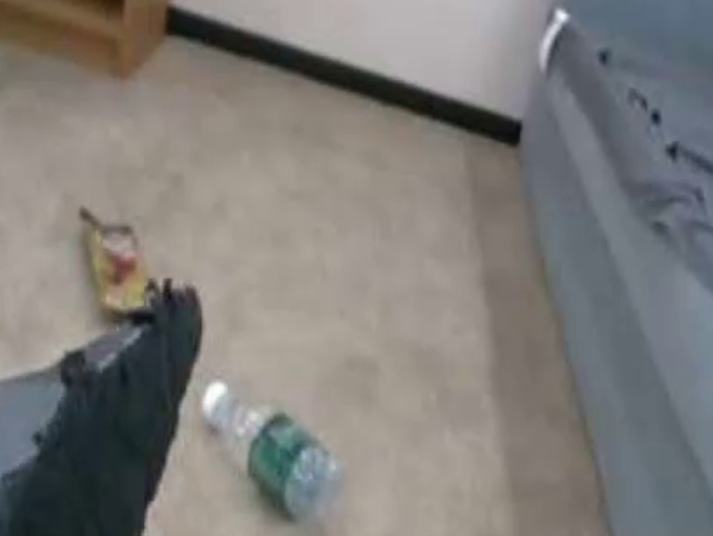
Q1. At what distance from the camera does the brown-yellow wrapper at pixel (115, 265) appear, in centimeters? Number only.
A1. 112.7

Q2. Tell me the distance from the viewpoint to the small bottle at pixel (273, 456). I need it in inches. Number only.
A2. 33.0

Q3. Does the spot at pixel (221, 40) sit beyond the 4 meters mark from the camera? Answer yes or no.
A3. No

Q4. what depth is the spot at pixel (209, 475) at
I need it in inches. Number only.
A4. 34.7

